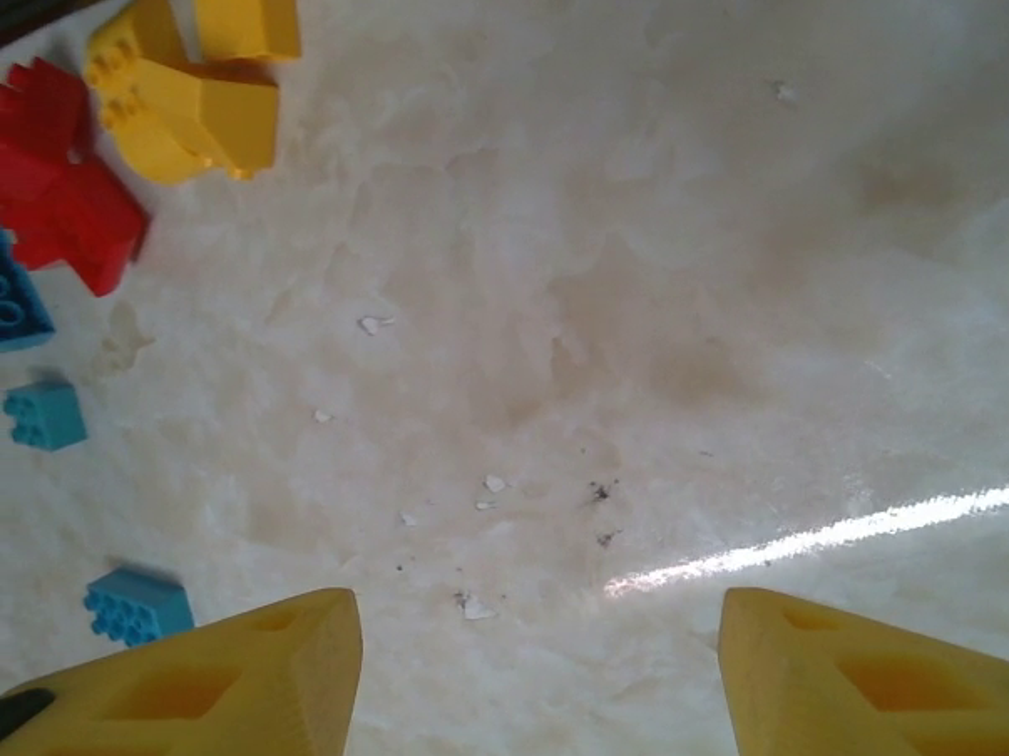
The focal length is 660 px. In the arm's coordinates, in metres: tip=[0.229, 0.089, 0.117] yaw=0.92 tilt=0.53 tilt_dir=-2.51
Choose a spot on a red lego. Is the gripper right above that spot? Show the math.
Red lego: pixel (69, 209)
Going straight down, the gripper lands at: (728, 395)
Gap right in the image ≈ -0.266 m
Gap up in the image ≈ 0.045 m
Image right, in the arm's axes = (cos(yaw), sin(yaw)) = (cos(0.92), sin(0.92)) = (0.606, 0.796)
Image up, in the arm's axes = (-sin(yaw), cos(yaw)) = (-0.796, 0.606)
Move = gap right * image right + gap up * image up = -0.266 * (0.606, 0.796) + 0.045 * (-0.796, 0.606) = (-0.197, -0.184) m
Goal = tip + move = (0.229, 0.089) + (-0.197, -0.184) = (0.032, -0.095) m
Distance to move = sqrt((-0.197)^2 + (-0.184)^2) = 0.270 m
Lined up (within 0.02 m)? 0.270 >= 0.02, so no
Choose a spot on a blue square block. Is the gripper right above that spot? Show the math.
Blue square block: pixel (46, 413)
Going straight down, the gripper lands at: (728, 395)
Gap right in the image ≈ -0.343 m
Gap up in the image ≈ -0.061 m
Image right, in the arm's axes = (cos(yaw), sin(yaw)) = (cos(0.92), sin(0.92)) = (0.606, 0.796)
Image up, in the arm's axes = (-sin(yaw), cos(yaw)) = (-0.796, 0.606)
Move = gap right * image right + gap up * image up = -0.343 * (0.606, 0.796) + (-0.061) * (-0.796, 0.606) = (-0.159, -0.310) m
Goal = tip + move = (0.229, 0.089) + (-0.159, -0.310) = (0.070, -0.221) m
Distance to move = sqrt((-0.159)^2 + (-0.310)^2) = 0.348 m
Lined up (within 0.02 m)? 0.348 >= 0.02, so no
